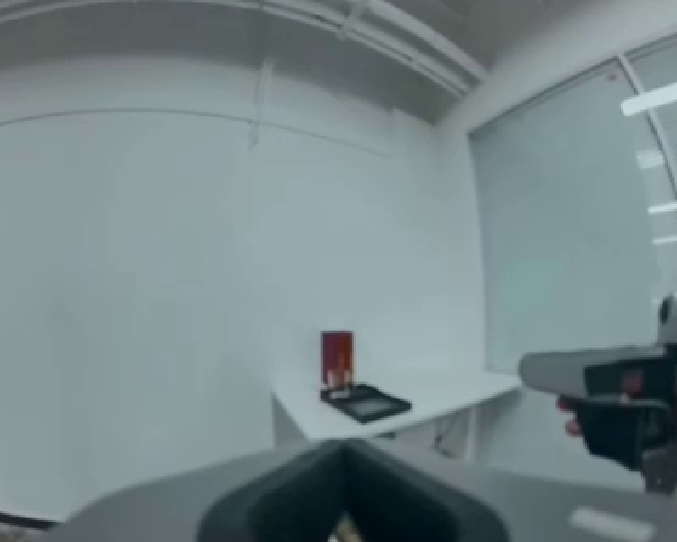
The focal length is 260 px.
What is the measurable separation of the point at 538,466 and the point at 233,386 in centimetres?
165.7

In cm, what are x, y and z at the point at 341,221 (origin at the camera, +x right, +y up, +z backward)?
(1.4, 27.0, -140.1)

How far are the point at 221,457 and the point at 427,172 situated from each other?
2.143m

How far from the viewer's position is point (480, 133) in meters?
1.562

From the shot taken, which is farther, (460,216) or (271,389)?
(460,216)

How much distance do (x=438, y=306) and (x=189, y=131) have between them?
1738 mm

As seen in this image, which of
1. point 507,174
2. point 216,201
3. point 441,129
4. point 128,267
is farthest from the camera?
point 441,129

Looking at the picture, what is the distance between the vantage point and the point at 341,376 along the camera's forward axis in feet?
3.089

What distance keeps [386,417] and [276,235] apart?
0.935 metres

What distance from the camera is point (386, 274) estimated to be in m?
1.474

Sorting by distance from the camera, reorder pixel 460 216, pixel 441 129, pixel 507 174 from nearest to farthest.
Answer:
1. pixel 507 174
2. pixel 460 216
3. pixel 441 129

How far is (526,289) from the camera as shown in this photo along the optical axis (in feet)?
3.993

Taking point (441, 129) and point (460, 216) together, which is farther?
point (441, 129)

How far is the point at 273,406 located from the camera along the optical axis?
1.073 meters

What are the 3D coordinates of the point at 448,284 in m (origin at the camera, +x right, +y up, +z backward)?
(0.755, -0.080, -1.685)

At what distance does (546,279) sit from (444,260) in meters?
0.688

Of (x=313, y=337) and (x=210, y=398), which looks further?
(x=313, y=337)

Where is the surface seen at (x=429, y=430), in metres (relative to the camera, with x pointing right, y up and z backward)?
(0.548, -0.939, -1.283)

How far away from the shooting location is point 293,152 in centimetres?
134.6

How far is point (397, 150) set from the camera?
169.0 cm

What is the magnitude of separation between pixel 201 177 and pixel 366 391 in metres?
1.216

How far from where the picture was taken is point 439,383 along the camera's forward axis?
1.130 meters

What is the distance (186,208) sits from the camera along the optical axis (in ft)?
3.496
